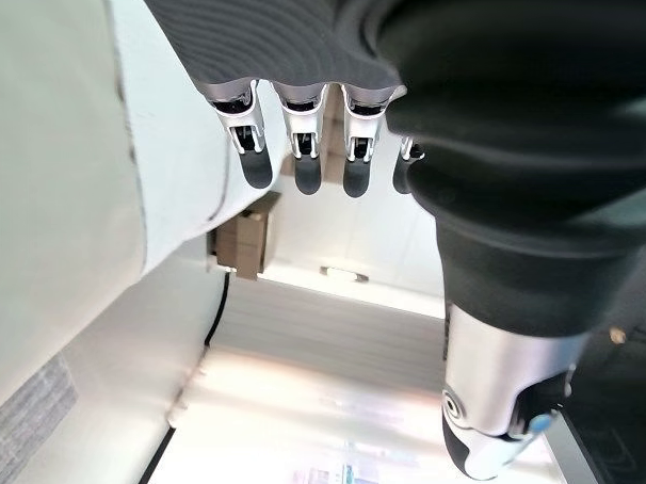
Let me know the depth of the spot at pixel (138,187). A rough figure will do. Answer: approximately 22 inches
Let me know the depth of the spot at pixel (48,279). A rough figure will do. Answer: approximately 16 inches
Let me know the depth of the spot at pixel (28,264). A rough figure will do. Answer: approximately 15 inches
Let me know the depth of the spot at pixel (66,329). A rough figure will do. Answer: approximately 19 inches
